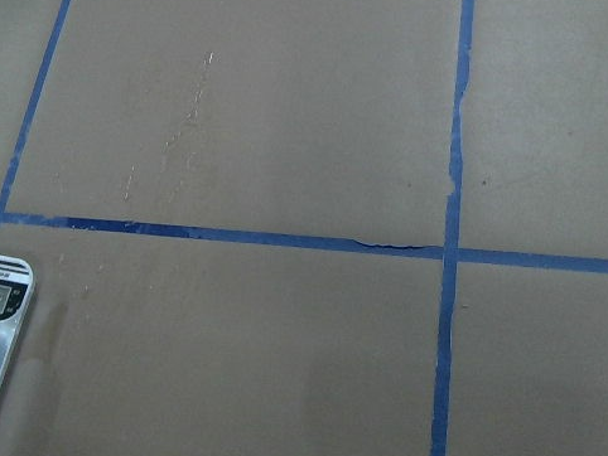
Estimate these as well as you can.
Input: From where the camera stands, is point (341, 258) or point (1, 184) closer?
Output: point (341, 258)
